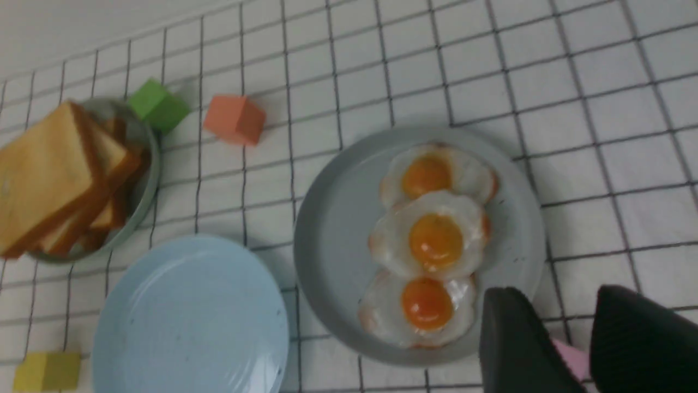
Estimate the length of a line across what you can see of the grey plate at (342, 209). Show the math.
True size ≈ 17.8 cm
Opposite edges: (330, 332), (504, 154)
Size in the image = √((504 - 330)² + (332 - 154)²) = 249 px
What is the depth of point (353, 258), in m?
0.382
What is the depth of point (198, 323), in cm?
41.4
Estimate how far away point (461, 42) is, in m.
0.412
